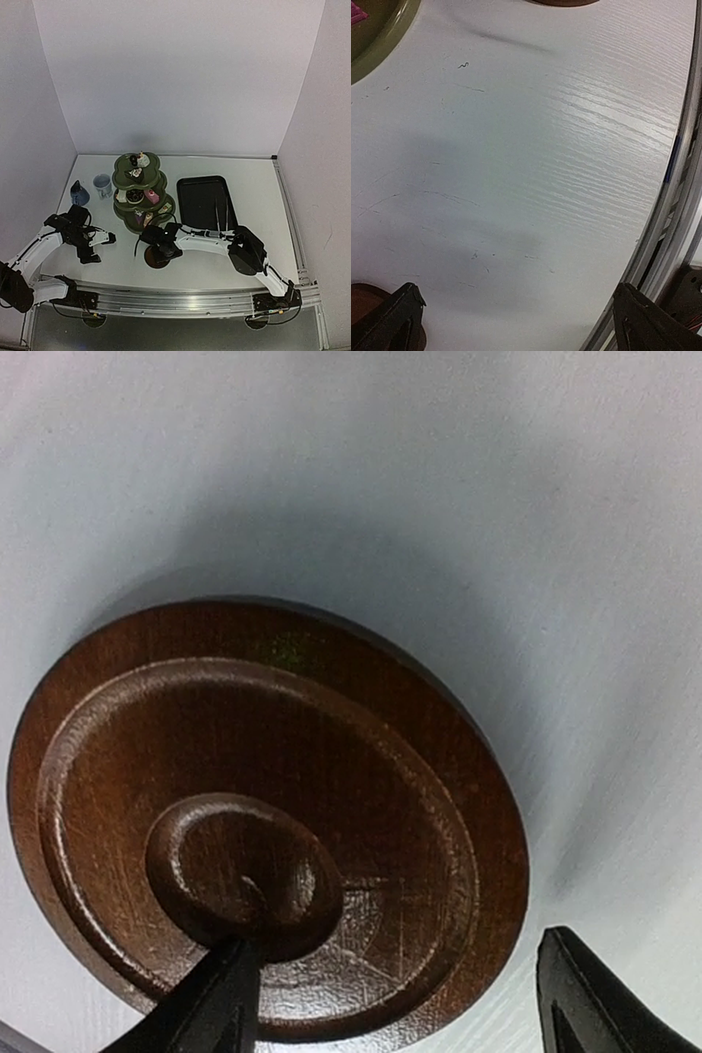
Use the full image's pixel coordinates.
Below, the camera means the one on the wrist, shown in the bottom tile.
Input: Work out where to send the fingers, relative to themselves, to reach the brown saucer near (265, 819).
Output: Left 2.3 centimeters, up 3.2 centimeters and forward 0.6 centimeters.
